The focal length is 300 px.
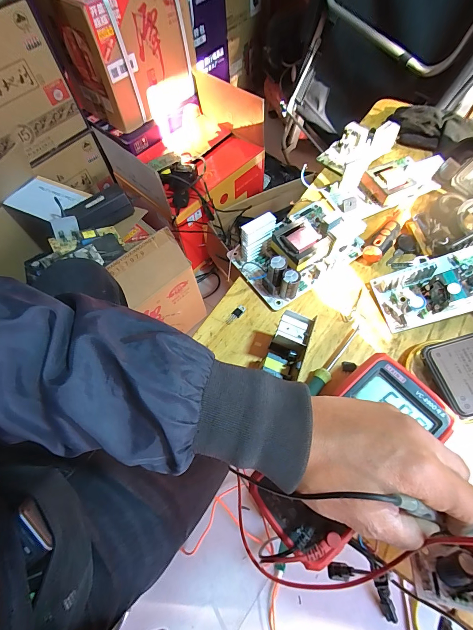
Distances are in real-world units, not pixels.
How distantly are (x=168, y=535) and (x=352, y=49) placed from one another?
1.198 m

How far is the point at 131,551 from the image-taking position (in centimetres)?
43.8

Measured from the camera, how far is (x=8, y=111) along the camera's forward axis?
2.566ft

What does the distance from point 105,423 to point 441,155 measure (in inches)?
21.16

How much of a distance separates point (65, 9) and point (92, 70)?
0.120 meters

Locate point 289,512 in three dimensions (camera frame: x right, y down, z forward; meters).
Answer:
(0.045, 0.167, 0.257)

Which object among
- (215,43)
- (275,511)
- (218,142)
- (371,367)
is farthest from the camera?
(215,43)

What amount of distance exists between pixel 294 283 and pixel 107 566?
1.478 ft

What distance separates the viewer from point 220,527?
2.398 feet

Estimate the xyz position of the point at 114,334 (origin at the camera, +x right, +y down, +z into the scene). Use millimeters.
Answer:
(-80, 13, 198)

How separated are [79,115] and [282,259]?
0.925m

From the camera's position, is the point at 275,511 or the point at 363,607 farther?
the point at 363,607

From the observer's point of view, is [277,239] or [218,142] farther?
[218,142]

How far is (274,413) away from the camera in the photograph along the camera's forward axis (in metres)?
0.199

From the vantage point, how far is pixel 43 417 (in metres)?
0.201

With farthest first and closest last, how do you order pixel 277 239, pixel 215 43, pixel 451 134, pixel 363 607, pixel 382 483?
pixel 215 43 > pixel 363 607 > pixel 451 134 > pixel 277 239 > pixel 382 483

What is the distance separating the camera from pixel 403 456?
0.175 meters

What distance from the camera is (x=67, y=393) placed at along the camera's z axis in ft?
0.570

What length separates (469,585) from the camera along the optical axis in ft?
0.755

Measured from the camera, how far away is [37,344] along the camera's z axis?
19.0 centimetres

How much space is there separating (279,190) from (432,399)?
846 millimetres

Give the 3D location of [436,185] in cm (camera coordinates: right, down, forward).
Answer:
(30.2, -19.5, 45.8)

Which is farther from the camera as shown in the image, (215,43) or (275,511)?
(215,43)
